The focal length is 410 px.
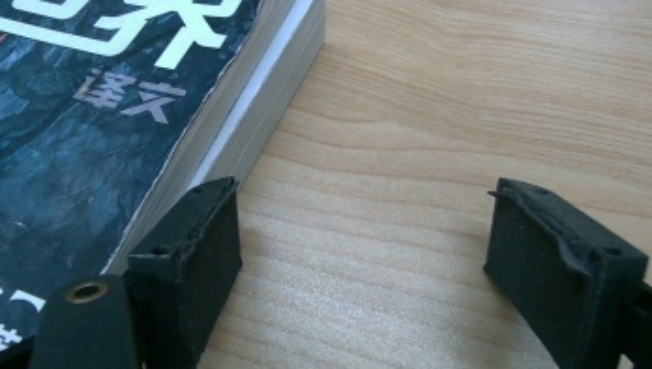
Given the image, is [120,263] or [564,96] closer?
[120,263]

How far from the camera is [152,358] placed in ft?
0.214

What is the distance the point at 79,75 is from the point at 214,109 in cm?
3.7

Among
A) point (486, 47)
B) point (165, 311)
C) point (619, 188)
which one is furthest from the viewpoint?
point (486, 47)

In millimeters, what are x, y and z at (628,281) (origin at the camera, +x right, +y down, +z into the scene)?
(46, 15, 61)

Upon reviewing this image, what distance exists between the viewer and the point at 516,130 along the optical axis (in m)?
0.126

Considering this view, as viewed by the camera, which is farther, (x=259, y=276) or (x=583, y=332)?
(x=259, y=276)

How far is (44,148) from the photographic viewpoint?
9.1 cm

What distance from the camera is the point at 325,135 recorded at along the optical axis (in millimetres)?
126

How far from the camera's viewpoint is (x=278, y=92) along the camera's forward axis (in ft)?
0.396

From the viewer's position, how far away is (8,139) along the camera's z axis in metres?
0.093

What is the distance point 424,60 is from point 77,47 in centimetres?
10.5

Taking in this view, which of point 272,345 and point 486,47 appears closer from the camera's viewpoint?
point 272,345

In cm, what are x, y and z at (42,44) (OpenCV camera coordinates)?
(-7.6, -3.8, 10.8)

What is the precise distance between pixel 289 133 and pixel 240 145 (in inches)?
0.87

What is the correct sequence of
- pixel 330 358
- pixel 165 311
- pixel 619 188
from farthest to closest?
pixel 619 188 → pixel 330 358 → pixel 165 311

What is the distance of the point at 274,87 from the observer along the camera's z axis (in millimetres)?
117

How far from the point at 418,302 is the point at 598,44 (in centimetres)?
11.8

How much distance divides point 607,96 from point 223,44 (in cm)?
12.2

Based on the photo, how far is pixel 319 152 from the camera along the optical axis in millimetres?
123

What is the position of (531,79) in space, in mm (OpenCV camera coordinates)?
(69, -35, 136)

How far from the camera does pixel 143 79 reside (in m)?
0.099

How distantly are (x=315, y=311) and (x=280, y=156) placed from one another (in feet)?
0.154
